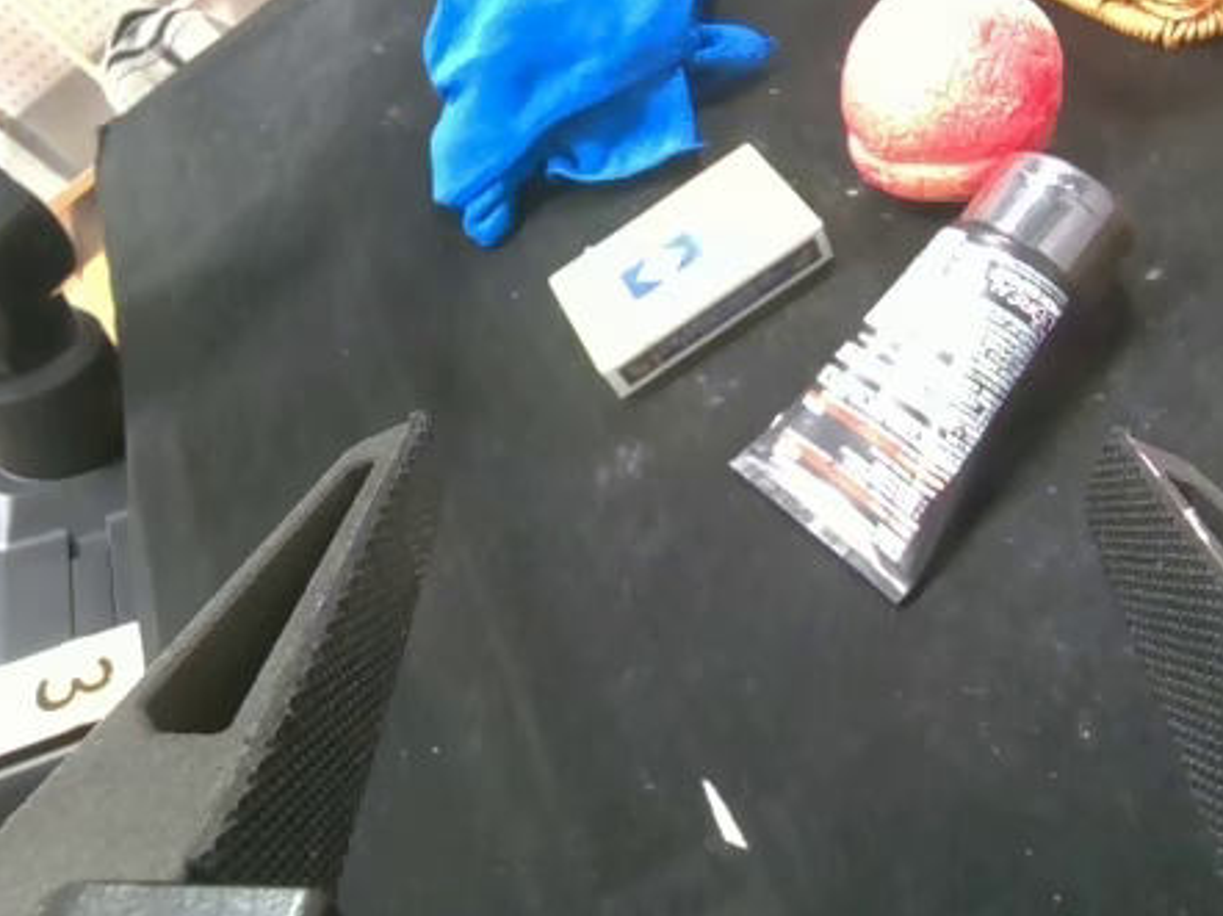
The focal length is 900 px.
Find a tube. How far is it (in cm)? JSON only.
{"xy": [939, 366], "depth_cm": 26.0}
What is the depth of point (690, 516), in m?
0.306
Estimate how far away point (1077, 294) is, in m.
0.255
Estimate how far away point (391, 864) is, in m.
0.289
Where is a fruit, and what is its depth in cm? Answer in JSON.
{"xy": [953, 89], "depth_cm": 27.7}
